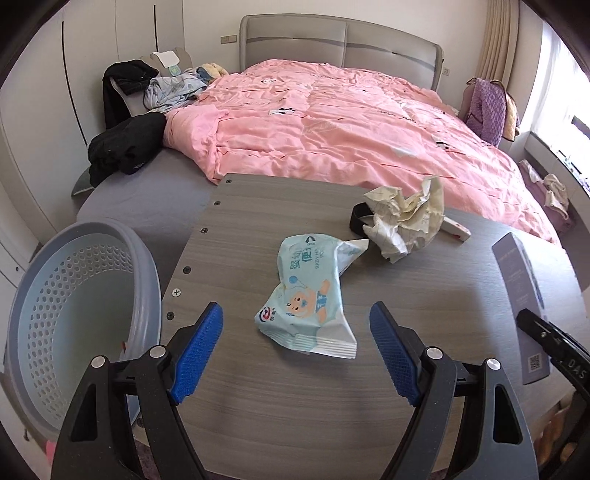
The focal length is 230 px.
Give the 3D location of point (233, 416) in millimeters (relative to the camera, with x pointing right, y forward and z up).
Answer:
(-44, 123, -113)

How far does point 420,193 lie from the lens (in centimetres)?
17.7

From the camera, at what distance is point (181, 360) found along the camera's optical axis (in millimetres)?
69

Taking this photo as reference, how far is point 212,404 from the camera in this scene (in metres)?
0.126

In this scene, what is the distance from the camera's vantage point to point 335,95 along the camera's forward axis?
2.806ft

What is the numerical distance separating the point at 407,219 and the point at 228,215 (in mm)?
178

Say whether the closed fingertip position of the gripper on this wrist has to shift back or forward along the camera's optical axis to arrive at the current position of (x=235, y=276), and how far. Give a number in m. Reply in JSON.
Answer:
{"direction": "forward", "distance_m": 0.060}

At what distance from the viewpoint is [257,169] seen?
45.6cm

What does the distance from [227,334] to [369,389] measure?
0.374ft

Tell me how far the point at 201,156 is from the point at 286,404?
526 millimetres

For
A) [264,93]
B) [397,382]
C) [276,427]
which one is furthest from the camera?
[264,93]

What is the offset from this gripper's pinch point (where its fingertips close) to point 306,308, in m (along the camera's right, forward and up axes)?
(0.007, 0.014, -0.001)

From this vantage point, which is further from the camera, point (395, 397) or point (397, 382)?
point (395, 397)

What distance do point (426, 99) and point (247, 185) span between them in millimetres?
1751

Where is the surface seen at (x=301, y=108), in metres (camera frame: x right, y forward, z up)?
(0.016, 0.694, 0.510)

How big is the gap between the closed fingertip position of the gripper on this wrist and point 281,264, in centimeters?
4.9

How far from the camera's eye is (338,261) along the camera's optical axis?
159mm

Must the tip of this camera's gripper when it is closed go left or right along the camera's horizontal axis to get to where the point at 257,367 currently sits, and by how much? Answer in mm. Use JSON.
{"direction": "left", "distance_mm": 28}

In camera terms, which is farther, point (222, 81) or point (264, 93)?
point (222, 81)

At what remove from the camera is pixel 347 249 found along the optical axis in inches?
6.34

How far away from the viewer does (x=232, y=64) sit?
1512mm

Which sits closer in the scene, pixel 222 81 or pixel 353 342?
pixel 353 342

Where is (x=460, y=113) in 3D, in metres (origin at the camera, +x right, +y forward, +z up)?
(1.242, 1.140, 1.047)

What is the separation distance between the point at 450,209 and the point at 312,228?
21.2 centimetres

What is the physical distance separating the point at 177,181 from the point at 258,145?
221mm

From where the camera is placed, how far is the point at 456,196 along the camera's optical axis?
1.409 ft

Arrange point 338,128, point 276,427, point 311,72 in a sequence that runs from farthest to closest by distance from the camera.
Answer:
point 311,72, point 338,128, point 276,427
